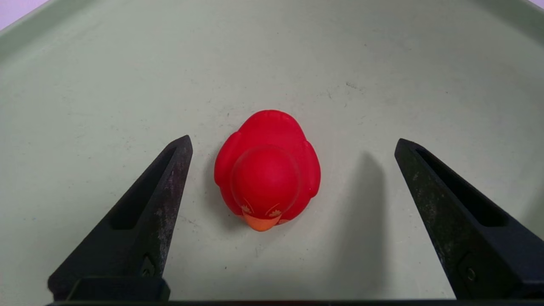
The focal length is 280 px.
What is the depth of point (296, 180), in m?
0.101
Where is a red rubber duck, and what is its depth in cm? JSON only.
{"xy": [267, 172], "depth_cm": 9.4}
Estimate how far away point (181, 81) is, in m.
0.152
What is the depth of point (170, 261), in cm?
12.3
